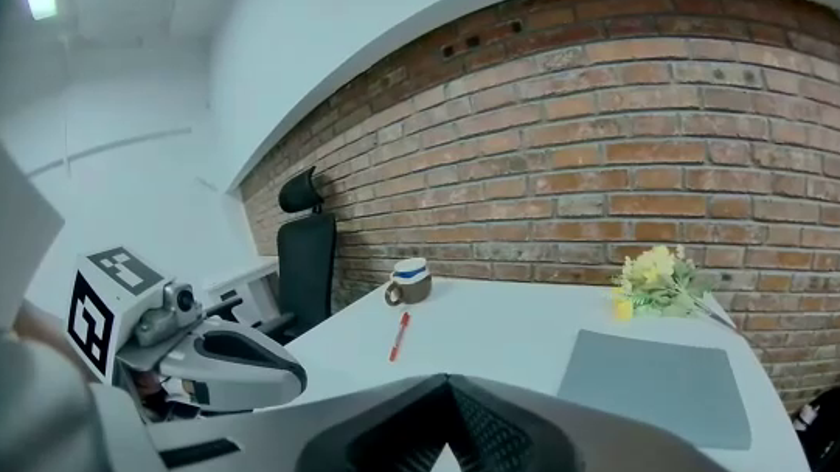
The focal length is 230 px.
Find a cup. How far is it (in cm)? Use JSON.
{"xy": [410, 286], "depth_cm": 51.0}
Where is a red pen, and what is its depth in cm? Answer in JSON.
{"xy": [406, 317], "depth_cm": 47.2}
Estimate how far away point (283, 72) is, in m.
0.693
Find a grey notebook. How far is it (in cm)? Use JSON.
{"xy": [606, 360], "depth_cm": 26.9}
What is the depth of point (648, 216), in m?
0.440
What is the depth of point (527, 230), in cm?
60.4
